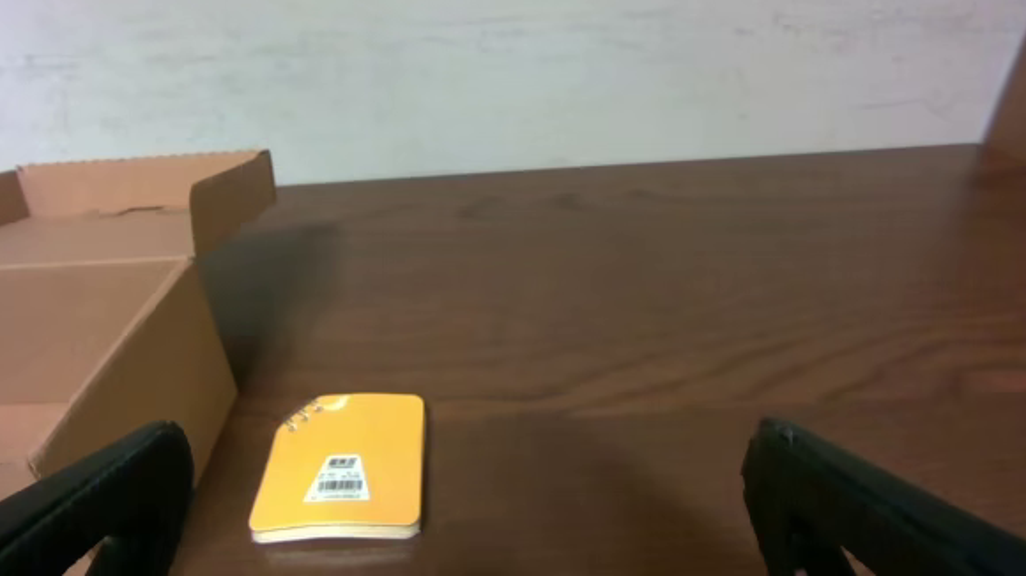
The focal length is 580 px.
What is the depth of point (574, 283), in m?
0.432
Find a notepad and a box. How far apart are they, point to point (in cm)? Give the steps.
Notepad: at (344, 476), depth ≈ 28.1 cm
Box: at (61, 338), depth ≈ 32.6 cm
Difference across the image ≈ 18.3 cm
Depth difference = 32.6 − 28.1 = 4.5 cm
Straight-line distance = √(difference across the image² + depth difference²) = √(18.3² + 4.5²) = 18.8 cm
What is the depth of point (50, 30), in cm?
52.8
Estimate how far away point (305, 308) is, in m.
0.428
